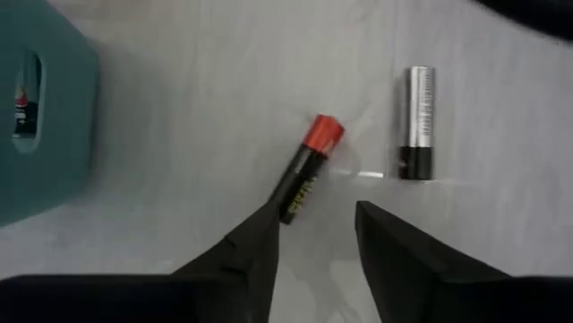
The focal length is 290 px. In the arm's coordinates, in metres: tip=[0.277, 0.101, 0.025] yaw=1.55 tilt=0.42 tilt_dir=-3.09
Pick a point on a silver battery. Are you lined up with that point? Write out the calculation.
Silver battery: pixel (416, 123)
Spot straight below the gripper: (312, 210)
Offset right in the picture ≈ 0.043 m
Offset up in the picture ≈ 0.036 m
Picture right, in the arm's axes = (cos(yaw), sin(yaw)) = (cos(1.55), sin(1.55)) = (0.021, 1.000)
Picture up, in the arm's axes = (-sin(yaw), cos(yaw)) = (-1.000, 0.021)
Move = offset right * picture right + offset up * picture up = 0.043 * (0.021, 1.000) + 0.036 * (-1.000, 0.021) = (-0.035, 0.044) m
Target = tip + move = (0.277, 0.101) + (-0.035, 0.044) = (0.242, 0.145) m
Length of the move = sqrt((-0.035)^2 + 0.044^2) = 0.056 m
Lined up (within 0.02 m)? 0.056 >= 0.02, so no
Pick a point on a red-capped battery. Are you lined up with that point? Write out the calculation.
Red-capped battery: pixel (306, 169)
Spot straight below the gripper: (312, 210)
Offset right in the picture ≈ -0.002 m
Offset up in the picture ≈ 0.018 m
Picture right, in the arm's axes = (cos(yaw), sin(yaw)) = (cos(1.55), sin(1.55)) = (0.021, 1.000)
Picture up, in the arm's axes = (-sin(yaw), cos(yaw)) = (-1.000, 0.021)
Move = offset right * picture right + offset up * picture up = -0.002 * (0.021, 1.000) + 0.018 * (-1.000, 0.021) = (-0.018, -0.002) m
Target = tip + move = (0.277, 0.101) + (-0.018, -0.002) = (0.259, 0.099) m
Length of the move = sqrt((-0.018)^2 + (-0.002)^2) = 0.018 m
Lined up (within 0.02 m)? 0.018 < 0.02, so yes
